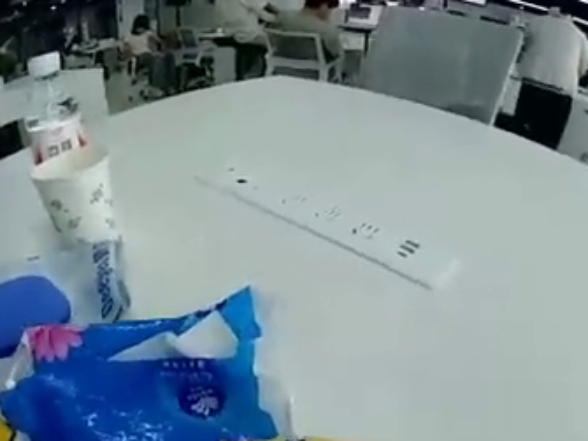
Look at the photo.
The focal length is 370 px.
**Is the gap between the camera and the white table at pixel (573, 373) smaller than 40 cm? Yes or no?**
yes

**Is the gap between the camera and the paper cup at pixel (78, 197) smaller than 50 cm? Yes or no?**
yes

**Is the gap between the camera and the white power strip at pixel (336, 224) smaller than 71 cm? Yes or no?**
yes

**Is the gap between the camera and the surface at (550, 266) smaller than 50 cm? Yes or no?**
yes

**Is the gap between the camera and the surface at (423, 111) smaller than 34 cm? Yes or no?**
no

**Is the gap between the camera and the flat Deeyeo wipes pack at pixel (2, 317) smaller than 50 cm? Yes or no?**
yes

